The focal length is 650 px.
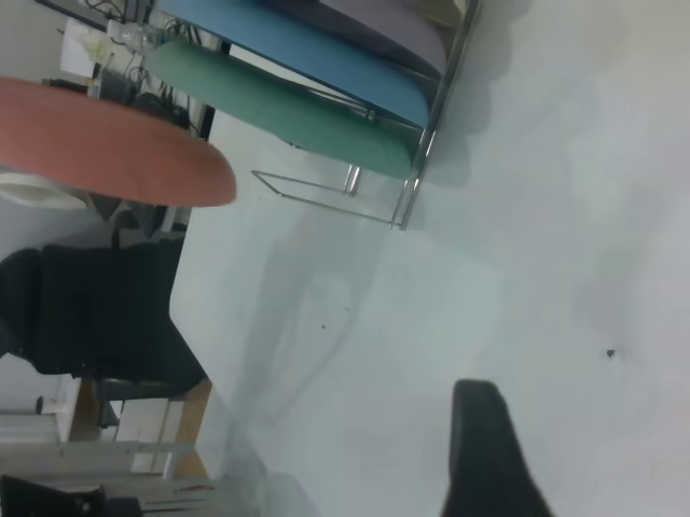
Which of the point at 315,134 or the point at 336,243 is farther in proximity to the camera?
the point at 336,243

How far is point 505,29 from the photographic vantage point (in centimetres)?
44.5

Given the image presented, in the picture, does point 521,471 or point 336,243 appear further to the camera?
point 336,243

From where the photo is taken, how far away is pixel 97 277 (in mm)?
1761

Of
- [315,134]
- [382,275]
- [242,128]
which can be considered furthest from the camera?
[242,128]

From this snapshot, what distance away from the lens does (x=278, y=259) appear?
689 mm

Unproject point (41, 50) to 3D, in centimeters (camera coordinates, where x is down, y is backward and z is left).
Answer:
(-96.1, -296.7, 133.4)

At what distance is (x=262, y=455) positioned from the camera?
65.6 centimetres

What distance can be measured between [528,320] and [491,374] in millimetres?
44

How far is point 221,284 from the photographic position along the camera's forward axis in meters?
0.81

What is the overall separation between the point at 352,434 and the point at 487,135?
0.26m

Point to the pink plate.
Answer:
(109, 141)

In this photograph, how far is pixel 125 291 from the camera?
179.6cm

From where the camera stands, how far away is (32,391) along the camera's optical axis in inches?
113.72

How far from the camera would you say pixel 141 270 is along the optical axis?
5.928 ft

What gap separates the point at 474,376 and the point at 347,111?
19.7 centimetres

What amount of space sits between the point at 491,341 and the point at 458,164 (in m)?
0.13

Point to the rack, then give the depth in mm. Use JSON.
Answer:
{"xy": [367, 206], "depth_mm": 558}

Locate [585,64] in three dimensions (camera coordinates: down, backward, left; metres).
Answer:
(-0.116, -0.382, -0.142)
